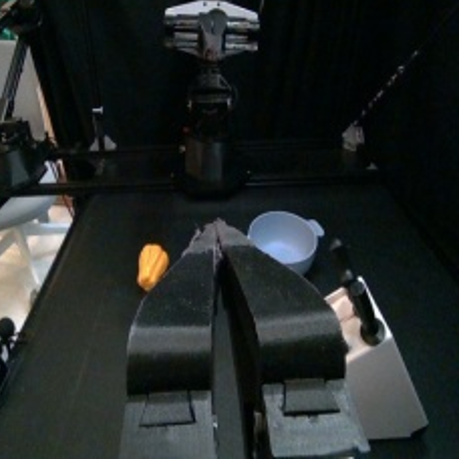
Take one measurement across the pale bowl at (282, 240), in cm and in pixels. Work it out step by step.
Actual size ≈ 11.9 cm
Edges: (254, 220), (315, 251)
Size in pixels = √((315 − 254)² + (251 − 220)²) = 68 px
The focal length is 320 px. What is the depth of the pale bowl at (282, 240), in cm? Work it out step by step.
Depth = focal length × actual size ÷ size in pixels = 320 × 11.9 ÷ 68 = 56.0 cm
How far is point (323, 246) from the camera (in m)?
0.623
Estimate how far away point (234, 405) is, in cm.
40.0
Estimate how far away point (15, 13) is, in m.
0.745
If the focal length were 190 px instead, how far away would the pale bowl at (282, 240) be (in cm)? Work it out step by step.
Depth = focal length × actual size ÷ size in pixels = 190 × 11.9 ÷ 68 = 33.2 cm
